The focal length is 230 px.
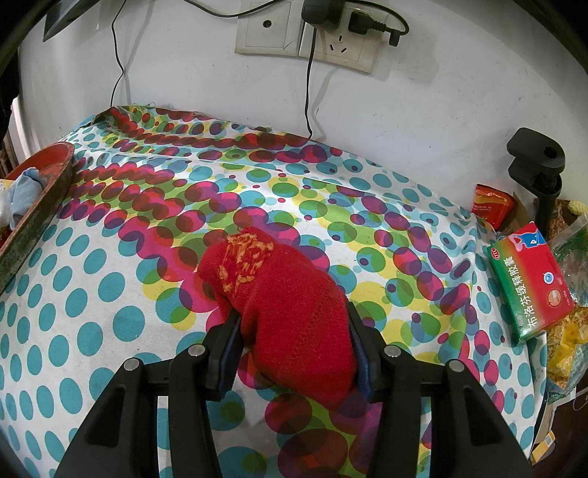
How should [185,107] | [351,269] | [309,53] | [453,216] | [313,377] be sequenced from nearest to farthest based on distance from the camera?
[313,377], [351,269], [309,53], [453,216], [185,107]

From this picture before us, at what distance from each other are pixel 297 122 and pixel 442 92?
0.615 ft

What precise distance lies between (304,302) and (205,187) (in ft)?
0.521

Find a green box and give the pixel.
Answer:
(530, 283)

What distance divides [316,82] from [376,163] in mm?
128

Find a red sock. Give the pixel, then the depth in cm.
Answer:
(291, 313), 8.6 cm

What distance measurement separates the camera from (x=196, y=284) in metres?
0.134

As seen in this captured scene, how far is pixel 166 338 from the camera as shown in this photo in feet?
0.350

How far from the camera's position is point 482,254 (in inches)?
7.76

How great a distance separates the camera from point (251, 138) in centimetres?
26.7

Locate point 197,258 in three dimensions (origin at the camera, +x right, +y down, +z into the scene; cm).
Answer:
(-6.7, 1.3, 14.7)

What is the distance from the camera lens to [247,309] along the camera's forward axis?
88 mm

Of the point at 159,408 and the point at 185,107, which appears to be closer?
the point at 159,408

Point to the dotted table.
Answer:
(91,294)

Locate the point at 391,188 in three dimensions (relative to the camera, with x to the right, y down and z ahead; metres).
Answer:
(0.114, -0.060, 0.246)

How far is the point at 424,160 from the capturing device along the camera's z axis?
0.245 metres

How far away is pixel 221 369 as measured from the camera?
0.067m

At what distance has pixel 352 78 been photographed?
0.683 ft

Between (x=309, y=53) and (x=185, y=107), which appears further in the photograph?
(x=185, y=107)

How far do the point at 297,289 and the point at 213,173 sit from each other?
17.5 cm
